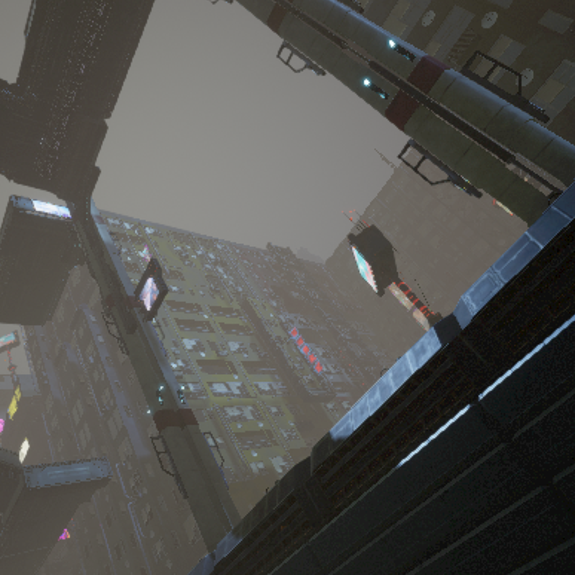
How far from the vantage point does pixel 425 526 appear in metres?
10.0

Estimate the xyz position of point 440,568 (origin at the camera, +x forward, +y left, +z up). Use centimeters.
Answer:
(965, -319, -591)

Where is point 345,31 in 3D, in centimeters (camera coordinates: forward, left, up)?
(1972, -209, 958)

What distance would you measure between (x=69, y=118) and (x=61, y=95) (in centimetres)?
129

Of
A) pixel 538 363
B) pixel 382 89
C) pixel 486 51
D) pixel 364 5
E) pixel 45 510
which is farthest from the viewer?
pixel 45 510

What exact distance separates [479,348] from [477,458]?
2.27 metres

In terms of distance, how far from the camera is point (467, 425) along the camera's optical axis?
9.79 m

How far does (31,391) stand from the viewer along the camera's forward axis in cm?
6237

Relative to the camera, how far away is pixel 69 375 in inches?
1909

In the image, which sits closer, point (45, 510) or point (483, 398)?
point (483, 398)

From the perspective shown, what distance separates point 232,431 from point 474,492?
3379 cm

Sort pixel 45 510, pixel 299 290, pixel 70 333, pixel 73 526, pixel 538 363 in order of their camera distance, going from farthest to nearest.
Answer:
pixel 299 290, pixel 70 333, pixel 73 526, pixel 45 510, pixel 538 363

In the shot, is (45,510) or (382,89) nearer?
(382,89)

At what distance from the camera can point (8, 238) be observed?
3334cm

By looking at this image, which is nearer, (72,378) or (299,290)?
(72,378)

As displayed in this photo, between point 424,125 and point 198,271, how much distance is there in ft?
157

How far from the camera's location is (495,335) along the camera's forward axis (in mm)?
10239

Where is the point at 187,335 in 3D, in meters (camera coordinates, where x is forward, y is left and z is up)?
(49.21, 10.62, -5.23)

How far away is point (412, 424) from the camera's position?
11.1 meters

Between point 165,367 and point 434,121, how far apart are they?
1799 cm

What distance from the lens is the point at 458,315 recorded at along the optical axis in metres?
11.5

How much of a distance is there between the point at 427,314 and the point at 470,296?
40.4 ft

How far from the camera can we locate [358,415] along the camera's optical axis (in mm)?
12457
